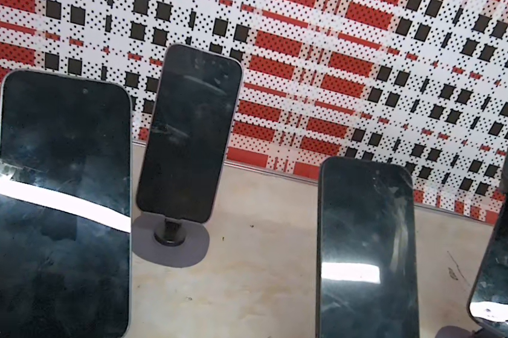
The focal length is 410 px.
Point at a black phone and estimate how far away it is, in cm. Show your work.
Position in the image: (199, 82)
Edge pixels: (170, 217), (207, 52)
Size in pixels = √((207 - 170)² + (217 - 52)²) = 169 px
Real size ≈ 14.3 cm
Depth = focal length · real size / size in pixels = 410 · 14.3 / 169 = 34.7 cm
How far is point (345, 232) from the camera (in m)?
0.276
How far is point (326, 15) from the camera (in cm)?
57.9
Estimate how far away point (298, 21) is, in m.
0.581
